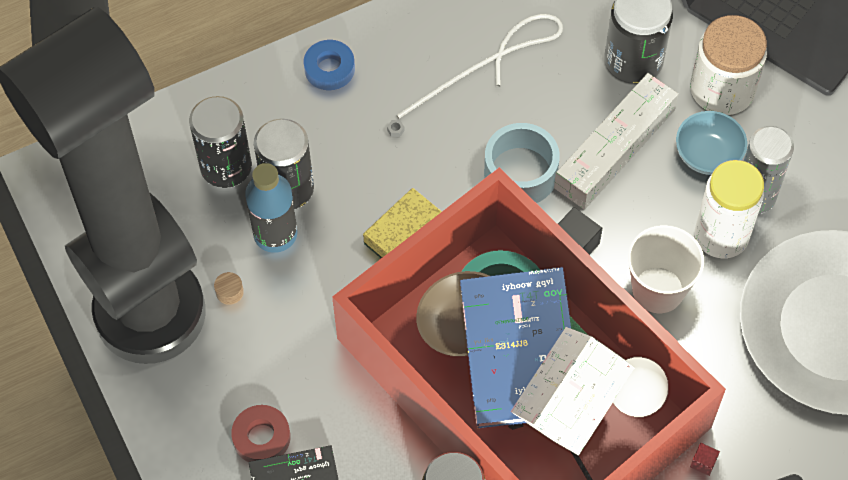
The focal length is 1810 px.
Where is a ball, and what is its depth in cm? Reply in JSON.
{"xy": [642, 389], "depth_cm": 201.8}
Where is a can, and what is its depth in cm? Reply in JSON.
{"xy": [287, 156], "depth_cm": 217.7}
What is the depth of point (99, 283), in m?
2.012
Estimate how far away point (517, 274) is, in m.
2.112
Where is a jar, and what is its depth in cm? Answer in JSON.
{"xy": [638, 38], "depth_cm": 226.8}
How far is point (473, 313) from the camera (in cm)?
209.9
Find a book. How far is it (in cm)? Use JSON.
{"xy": [510, 336], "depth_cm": 208.4}
